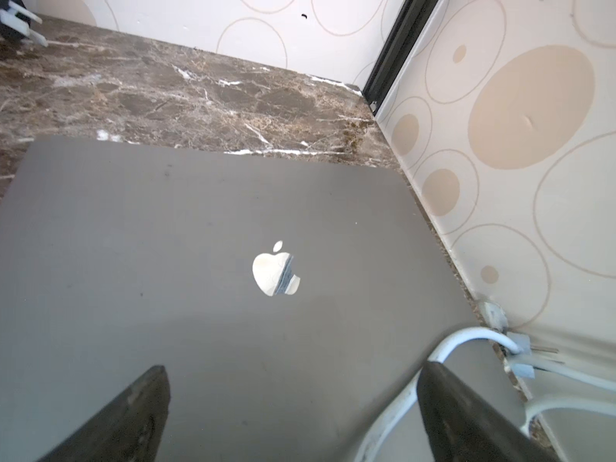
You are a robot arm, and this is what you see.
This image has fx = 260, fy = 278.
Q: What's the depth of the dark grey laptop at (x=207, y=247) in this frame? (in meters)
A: roughly 0.165 m
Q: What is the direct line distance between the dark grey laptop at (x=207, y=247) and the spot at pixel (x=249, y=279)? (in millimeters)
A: roughly 34 mm
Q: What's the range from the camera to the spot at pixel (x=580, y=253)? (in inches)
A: roughly 9.0 in
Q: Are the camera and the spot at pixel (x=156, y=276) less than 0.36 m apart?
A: yes
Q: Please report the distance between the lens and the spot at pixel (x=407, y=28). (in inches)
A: roughly 14.7 in
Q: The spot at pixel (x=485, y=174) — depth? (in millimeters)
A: roughly 301 mm
